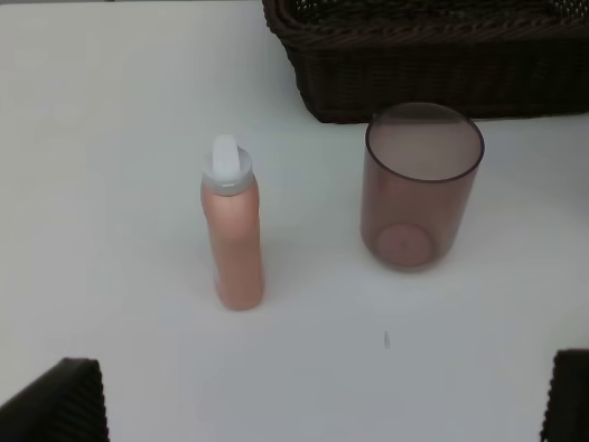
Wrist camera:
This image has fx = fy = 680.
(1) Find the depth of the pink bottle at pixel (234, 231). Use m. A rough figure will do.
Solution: 0.38
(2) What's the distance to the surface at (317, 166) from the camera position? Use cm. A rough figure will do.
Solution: 52
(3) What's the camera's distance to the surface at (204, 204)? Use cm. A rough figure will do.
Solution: 39
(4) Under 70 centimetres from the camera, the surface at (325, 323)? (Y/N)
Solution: Y
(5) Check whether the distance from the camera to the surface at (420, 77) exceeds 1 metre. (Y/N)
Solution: N
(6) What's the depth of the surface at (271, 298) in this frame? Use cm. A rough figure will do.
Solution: 45
